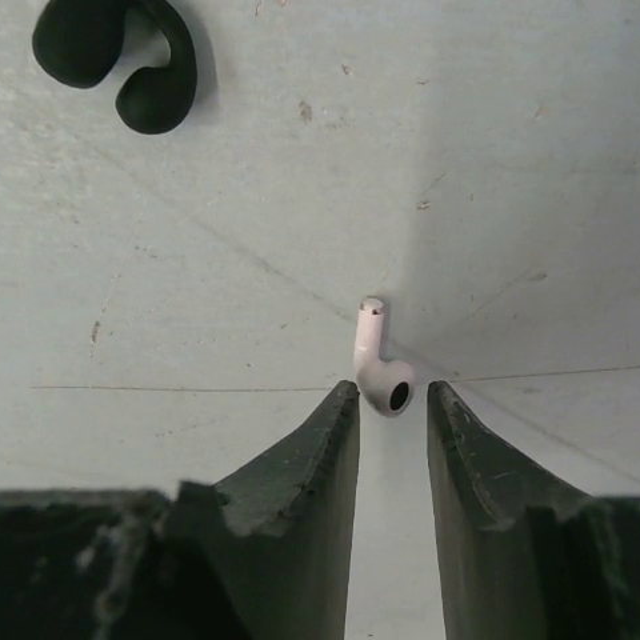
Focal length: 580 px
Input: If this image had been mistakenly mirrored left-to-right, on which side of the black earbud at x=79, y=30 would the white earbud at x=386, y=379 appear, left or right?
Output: Left.
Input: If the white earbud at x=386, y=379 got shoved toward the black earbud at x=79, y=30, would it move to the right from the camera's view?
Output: No.
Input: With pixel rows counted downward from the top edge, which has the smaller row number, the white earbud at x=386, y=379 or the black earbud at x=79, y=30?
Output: The black earbud.
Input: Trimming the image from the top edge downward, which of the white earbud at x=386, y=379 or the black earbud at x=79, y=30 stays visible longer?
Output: The white earbud.
